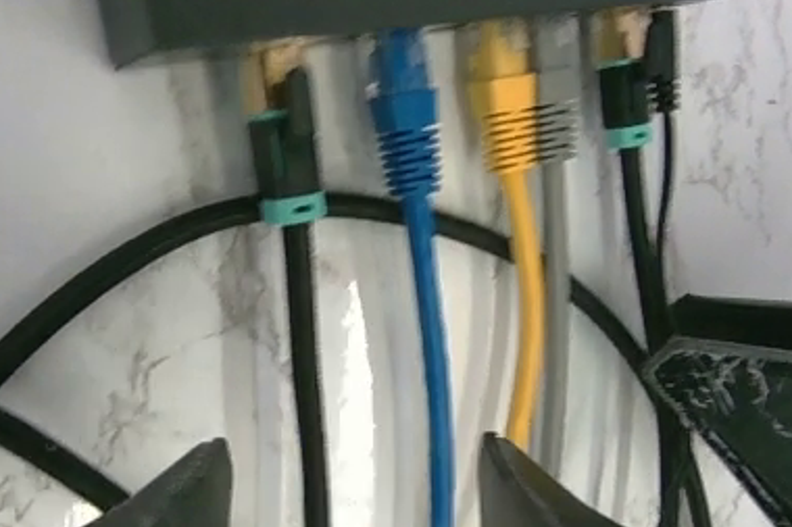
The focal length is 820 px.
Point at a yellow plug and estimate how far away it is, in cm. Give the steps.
Location: (503, 86)
Edges: (470, 98), (534, 96)
Span in the image = sqrt((534 - 470)^2 + (98 - 96)^2) = 64 px
True span: about 1.5 cm
Distance from the camera = focal length * true span / span in the image = 820 * 1.5 / 64 = 19.2 cm
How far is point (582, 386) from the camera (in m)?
0.244
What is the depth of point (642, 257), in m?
0.228
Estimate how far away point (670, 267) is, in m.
0.257
